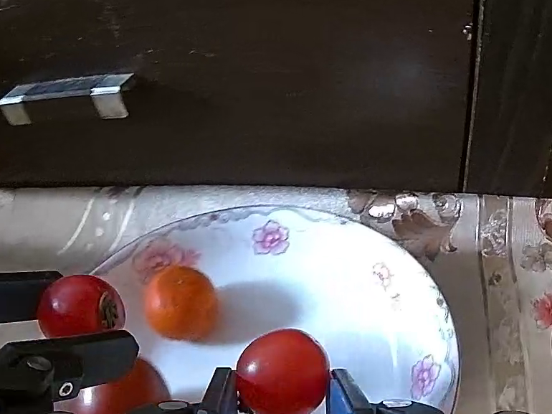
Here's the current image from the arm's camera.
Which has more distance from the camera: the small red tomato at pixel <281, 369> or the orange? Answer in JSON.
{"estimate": "orange"}
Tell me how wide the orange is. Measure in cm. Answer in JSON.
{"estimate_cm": 3.4}
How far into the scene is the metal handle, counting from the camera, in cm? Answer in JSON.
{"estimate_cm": 28.6}
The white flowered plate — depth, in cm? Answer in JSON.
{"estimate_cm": 25.8}
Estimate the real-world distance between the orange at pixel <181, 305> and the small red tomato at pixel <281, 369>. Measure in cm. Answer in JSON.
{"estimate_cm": 10.8}
